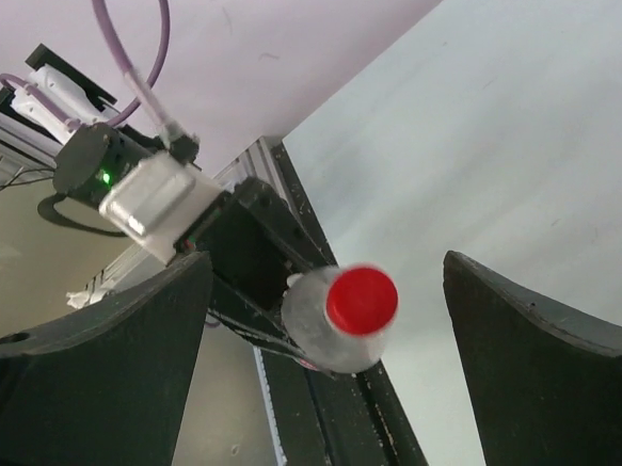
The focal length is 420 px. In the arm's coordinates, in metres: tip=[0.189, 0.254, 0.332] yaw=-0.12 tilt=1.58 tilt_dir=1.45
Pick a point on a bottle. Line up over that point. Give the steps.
Bottle: pixel (338, 311)
Where the gripper would land: (389, 311)
Offset right in the image ≈ -0.018 m
Offset up in the image ≈ 0.001 m
Image right, in the arm's axes = (cos(yaw), sin(yaw)) = (cos(-0.12), sin(-0.12)) = (0.993, -0.120)
Image up, in the arm's axes = (-sin(yaw), cos(yaw)) = (0.120, 0.993)
Move = offset right · image right + offset up · image up = -0.018 · (0.993, -0.120) + 0.001 · (0.120, 0.993) = (-0.018, 0.003) m
Target = tip + move = (0.189, 0.254) + (-0.018, 0.003) = (0.171, 0.257) m
Distance to move = √((-0.018)² + 0.003²) = 0.018 m
Lined up to begin with (within 0.02 m)? 0.018 < 0.02, so yes
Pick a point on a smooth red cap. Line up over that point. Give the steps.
Smooth red cap: pixel (362, 303)
Where the gripper would land: (389, 311)
Offset right in the image ≈ -0.010 m
Offset up in the image ≈ 0.004 m
Image right, in the arm's axes = (cos(yaw), sin(yaw)) = (cos(-0.12), sin(-0.12)) = (0.993, -0.120)
Image up, in the arm's axes = (-sin(yaw), cos(yaw)) = (0.120, 0.993)
Move = offset right · image right + offset up · image up = -0.010 · (0.993, -0.120) + 0.004 · (0.120, 0.993) = (-0.009, 0.005) m
Target = tip + move = (0.189, 0.254) + (-0.009, 0.005) = (0.180, 0.259) m
Distance to move = √((-0.009)² + 0.005²) = 0.010 m
Lined up to begin with (within 0.02 m)? 0.010 < 0.02, so yes
